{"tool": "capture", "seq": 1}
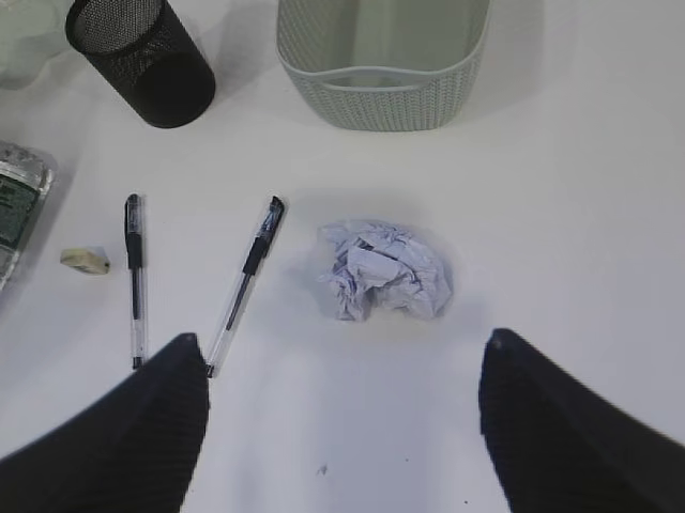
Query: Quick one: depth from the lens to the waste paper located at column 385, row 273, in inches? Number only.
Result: 13.9
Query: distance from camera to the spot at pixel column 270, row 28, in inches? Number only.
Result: 20.0
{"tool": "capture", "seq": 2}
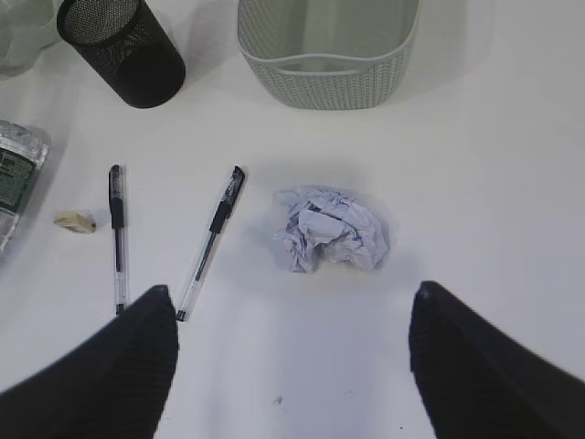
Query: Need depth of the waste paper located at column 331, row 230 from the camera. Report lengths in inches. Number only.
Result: 13.9
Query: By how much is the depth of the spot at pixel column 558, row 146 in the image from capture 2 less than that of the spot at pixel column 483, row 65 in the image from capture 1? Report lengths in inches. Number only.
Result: 2.5
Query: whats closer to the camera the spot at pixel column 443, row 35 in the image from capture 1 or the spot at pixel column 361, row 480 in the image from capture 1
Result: spot at pixel column 361, row 480 in the image from capture 1
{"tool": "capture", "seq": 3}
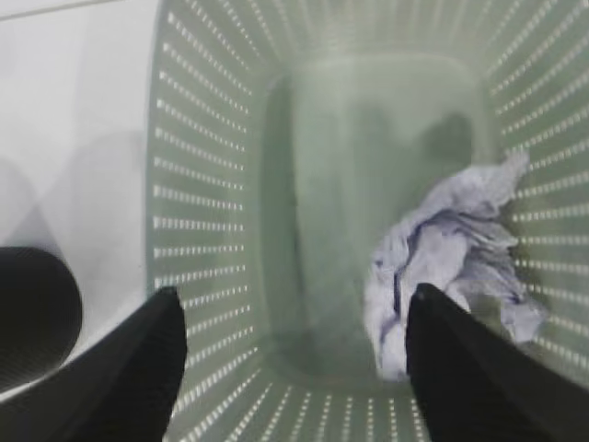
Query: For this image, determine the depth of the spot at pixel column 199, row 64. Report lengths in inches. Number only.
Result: 7.6
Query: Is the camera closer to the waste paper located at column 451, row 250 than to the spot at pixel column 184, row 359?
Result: No
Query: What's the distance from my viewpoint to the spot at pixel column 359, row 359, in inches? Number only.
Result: 8.8
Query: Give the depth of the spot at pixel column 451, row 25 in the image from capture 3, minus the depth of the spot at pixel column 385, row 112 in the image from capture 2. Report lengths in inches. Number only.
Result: -8.6
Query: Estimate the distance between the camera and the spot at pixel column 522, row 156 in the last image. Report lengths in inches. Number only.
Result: 7.9
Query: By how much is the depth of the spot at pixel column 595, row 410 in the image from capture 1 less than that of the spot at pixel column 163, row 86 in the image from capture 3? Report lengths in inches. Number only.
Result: 3.6
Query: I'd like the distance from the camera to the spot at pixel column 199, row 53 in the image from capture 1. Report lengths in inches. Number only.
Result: 18.5
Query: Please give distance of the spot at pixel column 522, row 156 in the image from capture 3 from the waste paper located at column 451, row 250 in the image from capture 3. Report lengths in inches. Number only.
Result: 2.0
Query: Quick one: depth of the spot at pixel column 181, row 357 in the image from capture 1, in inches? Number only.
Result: 4.0
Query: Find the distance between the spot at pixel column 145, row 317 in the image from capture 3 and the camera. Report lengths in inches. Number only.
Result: 3.9
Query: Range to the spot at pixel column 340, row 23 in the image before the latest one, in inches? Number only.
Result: 18.6
